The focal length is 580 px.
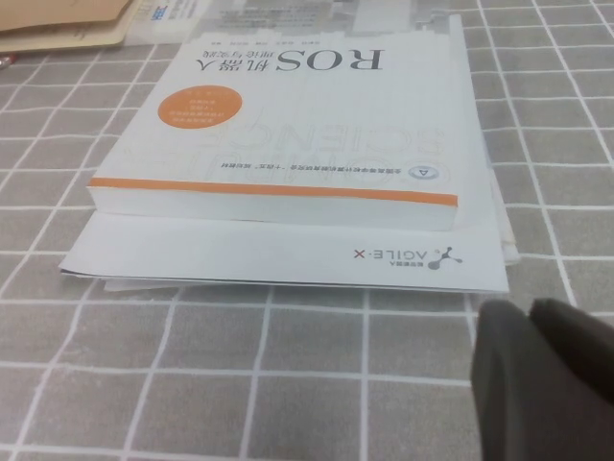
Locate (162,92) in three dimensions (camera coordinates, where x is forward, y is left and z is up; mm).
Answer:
(363, 85, 90)

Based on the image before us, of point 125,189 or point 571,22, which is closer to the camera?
point 125,189

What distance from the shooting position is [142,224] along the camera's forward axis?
29.5 cm

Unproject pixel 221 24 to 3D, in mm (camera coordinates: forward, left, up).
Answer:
(436, 58, 159)

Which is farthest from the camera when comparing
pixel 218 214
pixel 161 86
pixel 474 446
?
pixel 161 86

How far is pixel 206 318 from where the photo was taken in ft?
0.88

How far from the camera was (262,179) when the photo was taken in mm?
285

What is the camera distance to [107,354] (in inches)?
10.16

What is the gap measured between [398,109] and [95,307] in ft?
0.63

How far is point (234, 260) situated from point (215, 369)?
0.167 feet

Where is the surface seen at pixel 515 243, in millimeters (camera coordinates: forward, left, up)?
(286, -106, -3)

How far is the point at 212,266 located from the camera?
0.879ft

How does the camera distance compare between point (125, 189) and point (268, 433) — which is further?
point (125, 189)

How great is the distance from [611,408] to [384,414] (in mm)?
154

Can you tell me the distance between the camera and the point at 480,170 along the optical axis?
29.9cm

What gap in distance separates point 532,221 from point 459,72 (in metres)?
0.11

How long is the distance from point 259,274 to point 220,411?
6.2 cm

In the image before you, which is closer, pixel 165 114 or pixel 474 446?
pixel 474 446

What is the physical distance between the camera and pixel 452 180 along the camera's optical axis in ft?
0.90

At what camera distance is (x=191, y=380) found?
24.4 centimetres

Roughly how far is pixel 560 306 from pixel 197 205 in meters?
0.21

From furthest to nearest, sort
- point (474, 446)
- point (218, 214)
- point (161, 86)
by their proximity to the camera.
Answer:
point (161, 86)
point (218, 214)
point (474, 446)

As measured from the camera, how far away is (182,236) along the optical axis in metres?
0.28
